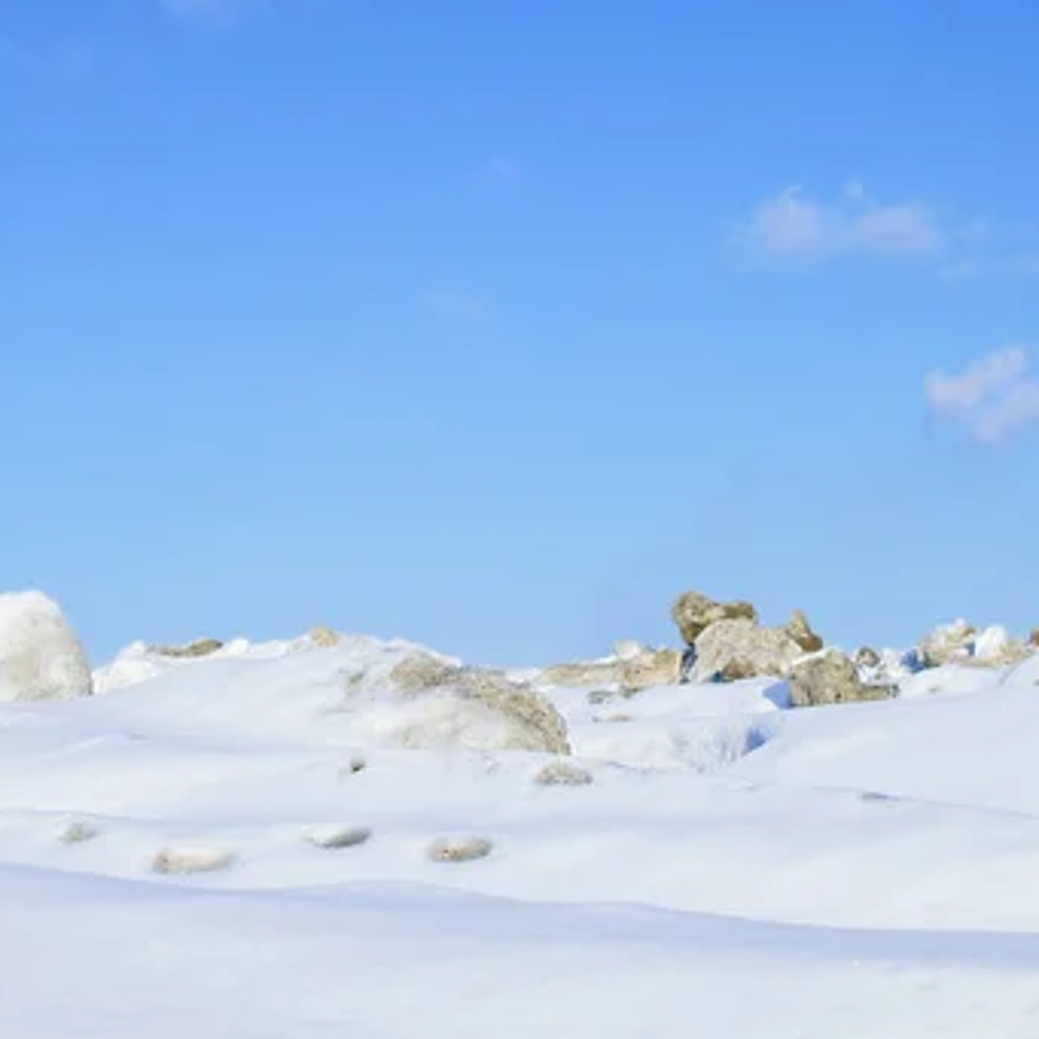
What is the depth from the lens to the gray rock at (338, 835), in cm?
558.2
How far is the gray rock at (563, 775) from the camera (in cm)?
614.1
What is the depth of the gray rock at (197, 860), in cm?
533.6
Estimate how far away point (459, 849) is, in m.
5.395
